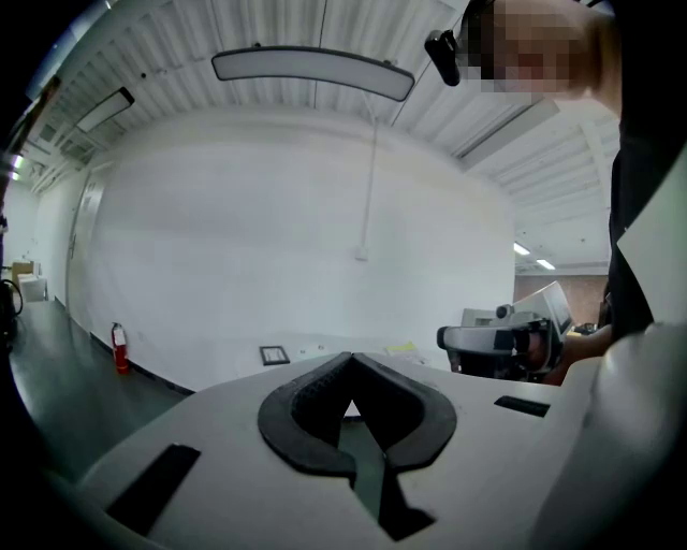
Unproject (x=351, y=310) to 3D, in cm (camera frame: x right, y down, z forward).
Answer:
(2.7, 23.8, 105.5)

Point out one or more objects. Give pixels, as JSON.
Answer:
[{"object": "red fire extinguisher", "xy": [119, 347]}]

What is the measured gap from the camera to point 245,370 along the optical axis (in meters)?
0.49

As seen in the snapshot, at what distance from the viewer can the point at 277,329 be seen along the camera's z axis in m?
0.96

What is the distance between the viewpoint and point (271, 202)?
962mm

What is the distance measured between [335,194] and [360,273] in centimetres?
56.4

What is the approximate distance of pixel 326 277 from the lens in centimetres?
102.7

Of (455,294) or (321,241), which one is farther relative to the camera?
(455,294)

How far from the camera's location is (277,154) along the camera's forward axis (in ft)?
3.17

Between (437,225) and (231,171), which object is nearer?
(231,171)

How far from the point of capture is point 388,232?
111.4cm

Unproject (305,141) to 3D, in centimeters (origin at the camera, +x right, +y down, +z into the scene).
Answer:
(-31.8, -101.4, 100.6)

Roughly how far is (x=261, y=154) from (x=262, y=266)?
2.751 feet

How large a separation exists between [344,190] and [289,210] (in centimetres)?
39.8

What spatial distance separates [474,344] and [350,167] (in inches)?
50.45

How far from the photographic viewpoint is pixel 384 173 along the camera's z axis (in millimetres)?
1121

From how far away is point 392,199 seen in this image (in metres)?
1.13
